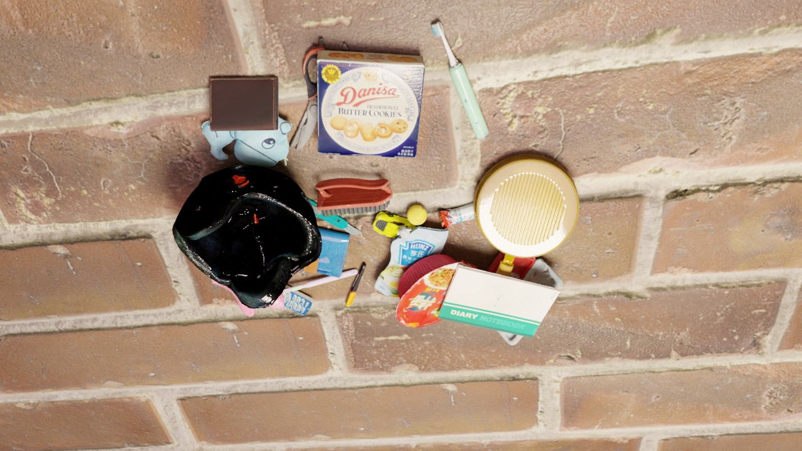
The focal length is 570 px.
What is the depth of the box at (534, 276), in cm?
122.3
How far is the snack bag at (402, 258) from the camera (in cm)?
119.0
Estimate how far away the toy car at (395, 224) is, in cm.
116.6
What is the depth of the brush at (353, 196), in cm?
110.7
